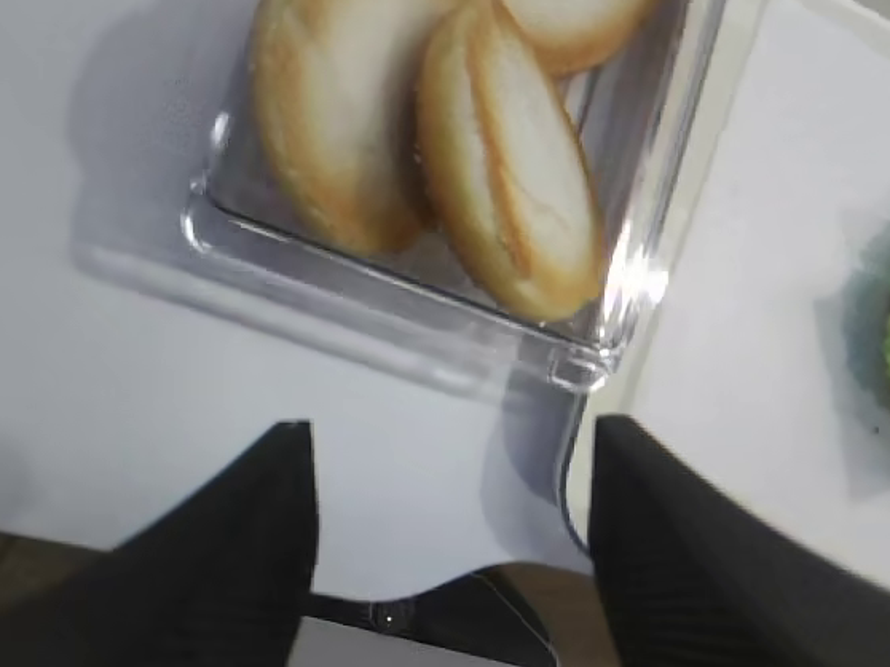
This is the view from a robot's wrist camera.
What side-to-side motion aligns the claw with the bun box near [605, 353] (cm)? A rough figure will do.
5cm right, more or less.
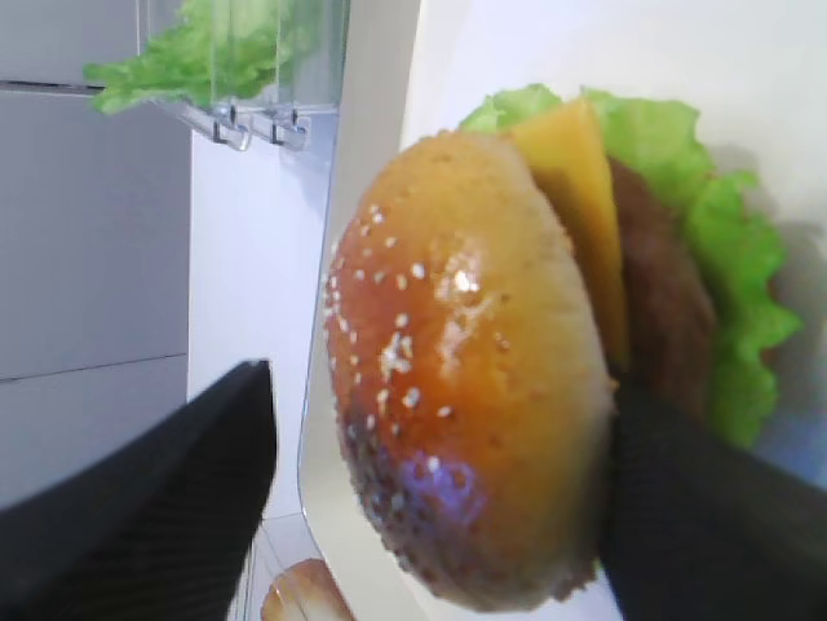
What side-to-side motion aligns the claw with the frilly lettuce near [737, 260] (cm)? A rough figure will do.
6cm right, more or less.
